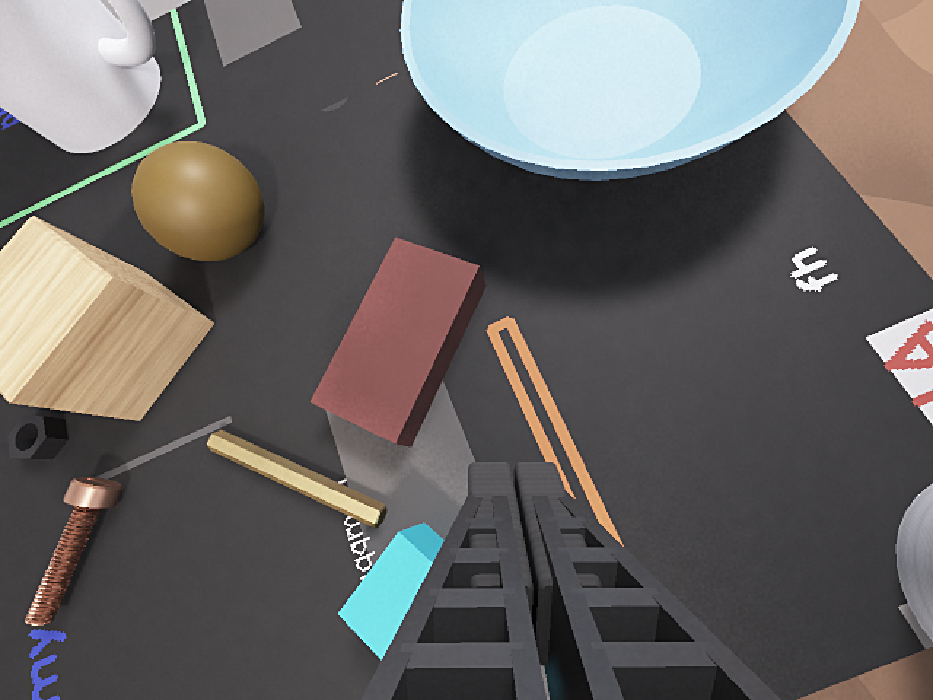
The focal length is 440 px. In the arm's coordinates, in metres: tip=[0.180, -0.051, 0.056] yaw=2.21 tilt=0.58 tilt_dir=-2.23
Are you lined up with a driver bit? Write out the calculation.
Driver bit: at (299, 479)
Spot straight below the gripper: (523, 488)
Error right in the picture ≈ -0.073 m
Error up in the picture ≈ 0.003 m
Picture right, in the arm's axes = (cos(yaw), sin(yaw)) = (cos(2.21), sin(2.21)) = (-0.597, 0.803)
Picture up, in the arm's axes = (-sin(yaw), cos(yaw)) = (-0.803, -0.597)
Move = error right * picture right + error up * picture up = -0.073 * (-0.597, 0.803) + 0.003 * (-0.803, -0.597) = (0.041, -0.060) m
New position = tip + move = (0.180, -0.051) + (0.041, -0.060) = (0.221, -0.111) m
Length of the move = sqrt(0.041^2 + (-0.060)^2) = 0.073 m
Lined up (within 0.02 m)? 0.073 >= 0.02, so no
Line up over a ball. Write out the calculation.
Ball: at (197, 200)
Spot straight below the gripper: (523, 488)
Error right in the picture ≈ -0.103 m
Error up in the picture ≈ 0.094 m
Picture right, in the arm's axes = (cos(yaw), sin(yaw)) = (cos(2.21), sin(2.21)) = (-0.597, 0.803)
Picture up, in the arm's axes = (-sin(yaw), cos(yaw)) = (-0.803, -0.597)
Move = error right * picture right + error up * picture up = -0.103 * (-0.597, 0.803) + 0.094 * (-0.803, -0.597) = (-0.014, -0.139) m
New position = tip + move = (0.180, -0.051) + (-0.014, -0.139) = (0.166, -0.190) m
Length of the move = sqrt((-0.014)^2 + (-0.139)^2) = 0.140 m
Lined up before moving (within 0.02 m)? 0.140 >= 0.02, so no
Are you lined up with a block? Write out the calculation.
Block: at (401, 341)
Spot straight below the gripper: (523, 488)
Error right in the picture ≈ -0.036 m
Error up in the picture ≈ 0.045 m
Picture right, in the arm's axes = (cos(yaw), sin(yaw)) = (cos(2.21), sin(2.21)) = (-0.597, 0.803)
Picture up, in the arm's axes = (-sin(yaw), cos(yaw)) = (-0.803, -0.597)
Move = error right * picture right + error up * picture up = -0.036 * (-0.597, 0.803) + 0.045 * (-0.803, -0.597) = (-0.015, -0.056) m
New position = tip + move = (0.180, -0.051) + (-0.015, -0.056) = (0.165, -0.107) m
Length of the move = sqrt((-0.015)^2 + (-0.056)^2) = 0.058 m
Lined up (within 0.02 m)? 0.058 >= 0.02, so no
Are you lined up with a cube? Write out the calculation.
Cube: at (391, 586)
Spot straight below the gripper: (523, 488)
Error right in the picture ≈ -0.034 m
Error up in the picture ≈ -0.024 m
Picture right, in the arm's axes = (cos(yaw), sin(yaw)) = (cos(2.21), sin(2.21)) = (-0.597, 0.803)
Picture up, in the arm's axes = (-sin(yaw), cos(yaw)) = (-0.803, -0.597)
Move = error right * picture right + error up * picture up = -0.034 * (-0.597, 0.803) + (-0.024) * (-0.803, -0.597) = (0.040, -0.013) m
New position = tip + move = (0.180, -0.051) + (0.040, -0.013) = (0.220, -0.064) m
Length of the move = sqrt(0.040^2 + (-0.013)^2) = 0.042 m
Lined up (within 0.02 m)? 0.042 >= 0.02, so no
